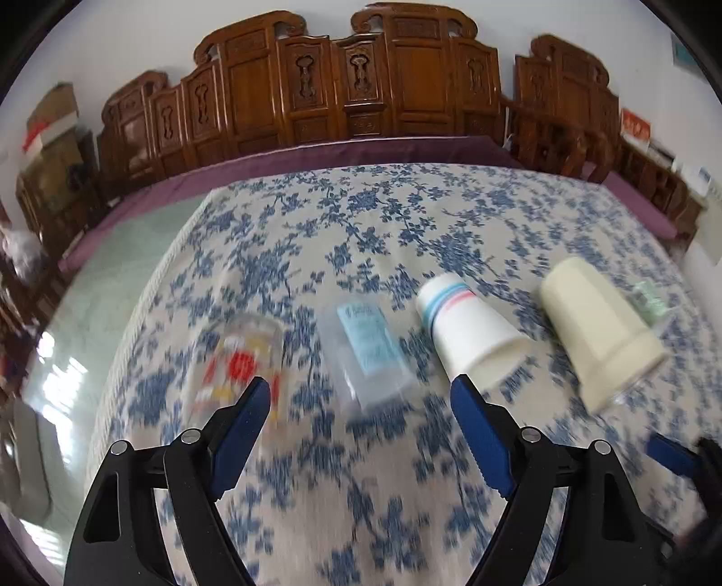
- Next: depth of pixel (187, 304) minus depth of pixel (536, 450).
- Seen from the camera, pixel (187, 304) lies further off than pixel (536, 450) by about 23.5 cm.
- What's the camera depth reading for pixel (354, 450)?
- Pixel (354, 450) sits 18.9 cm from the camera.
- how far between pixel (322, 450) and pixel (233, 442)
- The real-world distance between pixel (322, 450) and pixel (233, 442) is approximately 13.1 cm.
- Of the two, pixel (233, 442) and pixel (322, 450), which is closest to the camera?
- Pixel (233, 442) and pixel (322, 450) differ in depth, and the closer of them is pixel (233, 442).
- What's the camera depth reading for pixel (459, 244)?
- Pixel (459, 244) sits 33.2 cm from the camera.
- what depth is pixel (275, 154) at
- Pixel (275, 154) has a depth from the camera of 94.3 cm.
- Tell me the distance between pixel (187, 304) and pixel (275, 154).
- The 3D distance between pixel (187, 304) and pixel (275, 154) comes to 88.5 cm.
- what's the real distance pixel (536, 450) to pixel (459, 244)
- The distance of pixel (536, 450) from pixel (459, 244) is about 30.4 cm.
